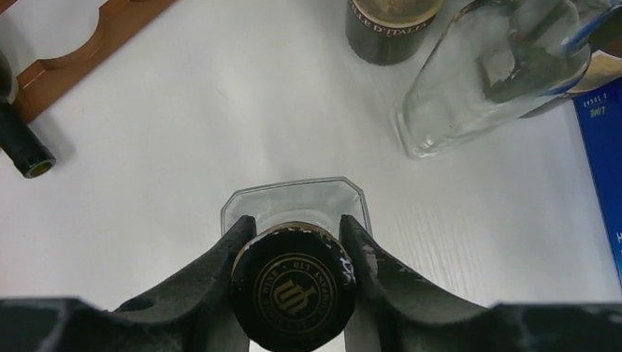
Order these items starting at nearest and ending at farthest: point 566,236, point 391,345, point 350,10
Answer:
point 391,345
point 350,10
point 566,236

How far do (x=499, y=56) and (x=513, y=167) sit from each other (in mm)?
213

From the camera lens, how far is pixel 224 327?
0.09 meters

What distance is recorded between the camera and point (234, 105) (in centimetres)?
38.2

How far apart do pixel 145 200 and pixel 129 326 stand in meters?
0.36

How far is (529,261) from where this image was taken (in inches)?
14.05

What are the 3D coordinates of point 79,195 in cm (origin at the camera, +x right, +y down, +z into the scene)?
(-22.1, 1.8, 37.9)

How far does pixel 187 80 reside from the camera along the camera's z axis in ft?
1.27

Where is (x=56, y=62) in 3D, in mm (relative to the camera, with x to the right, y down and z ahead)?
(-231, -103, 359)

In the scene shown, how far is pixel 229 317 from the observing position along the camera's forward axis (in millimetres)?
91

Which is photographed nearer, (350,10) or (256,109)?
(350,10)

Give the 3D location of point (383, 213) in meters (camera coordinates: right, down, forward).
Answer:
(0.065, 0.034, 0.366)

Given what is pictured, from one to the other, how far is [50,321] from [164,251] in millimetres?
360

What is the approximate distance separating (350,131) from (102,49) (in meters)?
0.24

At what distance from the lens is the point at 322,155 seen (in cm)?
37.4

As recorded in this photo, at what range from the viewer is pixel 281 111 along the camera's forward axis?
1.246 feet

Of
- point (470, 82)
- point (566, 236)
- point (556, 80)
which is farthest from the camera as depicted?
point (566, 236)

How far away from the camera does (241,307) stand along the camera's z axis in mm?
98

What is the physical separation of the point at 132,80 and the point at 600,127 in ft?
1.39

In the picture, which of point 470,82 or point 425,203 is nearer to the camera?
point 470,82

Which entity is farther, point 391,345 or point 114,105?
point 114,105

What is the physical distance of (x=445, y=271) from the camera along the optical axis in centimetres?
35.9

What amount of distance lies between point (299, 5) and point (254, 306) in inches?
13.87
